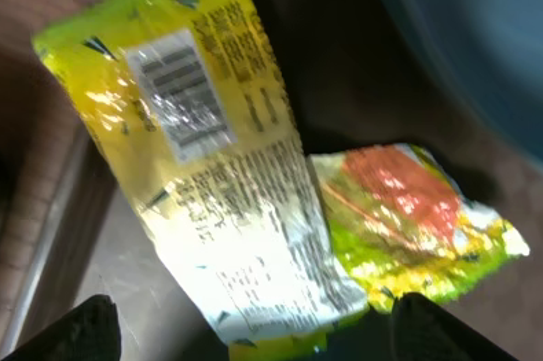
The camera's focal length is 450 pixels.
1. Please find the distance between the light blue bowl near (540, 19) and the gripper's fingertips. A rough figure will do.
About 13 cm.
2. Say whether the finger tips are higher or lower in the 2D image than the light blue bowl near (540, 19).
Lower.
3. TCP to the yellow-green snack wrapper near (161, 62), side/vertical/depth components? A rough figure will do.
2 cm left, then 5 cm up, then 4 cm forward.
